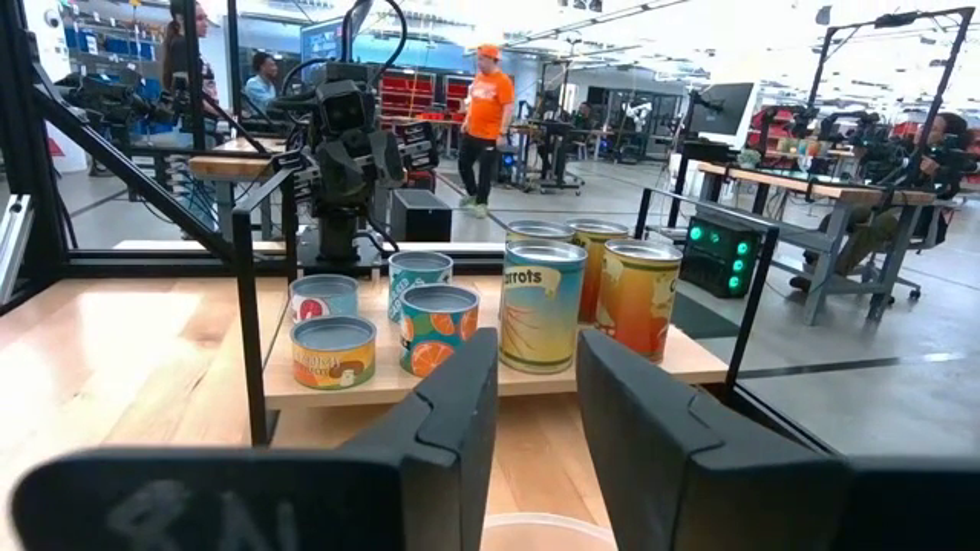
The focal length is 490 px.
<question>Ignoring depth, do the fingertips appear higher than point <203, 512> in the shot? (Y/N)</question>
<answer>Y</answer>
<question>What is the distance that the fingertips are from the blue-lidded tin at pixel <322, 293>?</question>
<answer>~40.4 centimeters</answer>
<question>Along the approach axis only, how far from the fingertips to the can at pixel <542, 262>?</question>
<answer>~26.9 centimeters</answer>
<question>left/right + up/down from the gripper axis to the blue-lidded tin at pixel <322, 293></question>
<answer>17.3 centimeters left; 12.7 centimeters down</answer>
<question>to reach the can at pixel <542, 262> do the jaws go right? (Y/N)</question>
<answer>Y</answer>
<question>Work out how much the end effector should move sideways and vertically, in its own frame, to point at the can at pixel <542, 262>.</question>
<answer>3.1 centimeters right; 7.0 centimeters down</answer>
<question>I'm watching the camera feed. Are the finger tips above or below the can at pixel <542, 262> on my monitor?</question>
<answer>below</answer>
